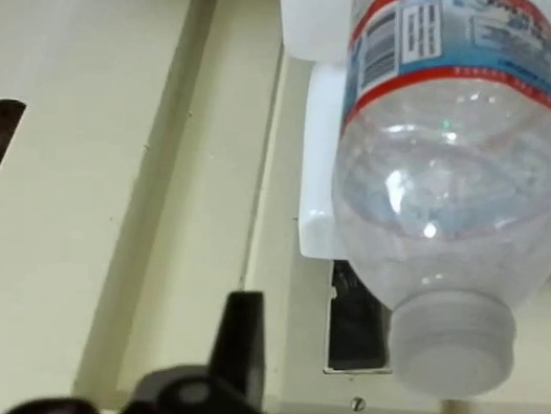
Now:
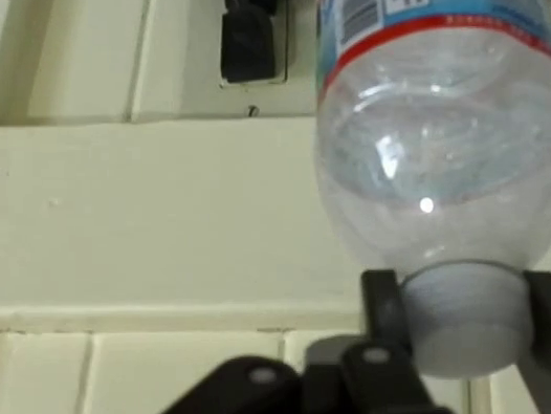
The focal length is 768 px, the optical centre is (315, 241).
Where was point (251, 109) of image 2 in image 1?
[358, 402]
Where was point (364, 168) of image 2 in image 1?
moved
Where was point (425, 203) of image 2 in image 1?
moved
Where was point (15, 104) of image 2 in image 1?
[106, 375]
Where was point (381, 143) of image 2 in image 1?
moved
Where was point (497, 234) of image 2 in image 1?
moved
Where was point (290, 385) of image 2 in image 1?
on the gripper
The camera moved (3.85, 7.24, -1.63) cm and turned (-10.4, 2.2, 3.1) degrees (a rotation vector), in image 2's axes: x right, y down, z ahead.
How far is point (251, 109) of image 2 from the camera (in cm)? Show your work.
Same point in image 1: (358, 402)
Lens distortion: small
Corrected for the turn = (358, 402) rotated by (10.4, -2.2, -3.1) degrees = (333, 259)
Parallax in y = 259 - 109 = 150 px
Pixels from centre = 259 - 241 = 18 px
Depth = (focal length × move down - pixels from centre × move ahead) / parallax = (768 × 7.24 - 18 × (-1.63)) / 150 = (5560.32 - (-29.34)) / 150 = 5589.66 / 150 = 37.3 cm
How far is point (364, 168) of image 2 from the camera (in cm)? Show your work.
Same point in image 1: it moved, so can't triangulate
Depth by eye ≈ 17.2 cm
